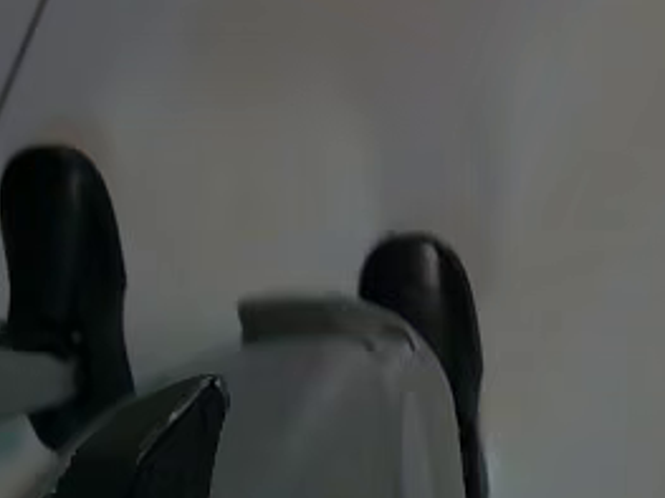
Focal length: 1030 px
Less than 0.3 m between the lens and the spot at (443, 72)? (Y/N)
N
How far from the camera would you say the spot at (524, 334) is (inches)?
About 22.8 in
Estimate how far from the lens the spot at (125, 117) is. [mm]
About 606 mm
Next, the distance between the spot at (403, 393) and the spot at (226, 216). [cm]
About 32.5 cm
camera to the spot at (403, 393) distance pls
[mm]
About 291 mm
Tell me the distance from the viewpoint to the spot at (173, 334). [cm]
About 61.4 cm
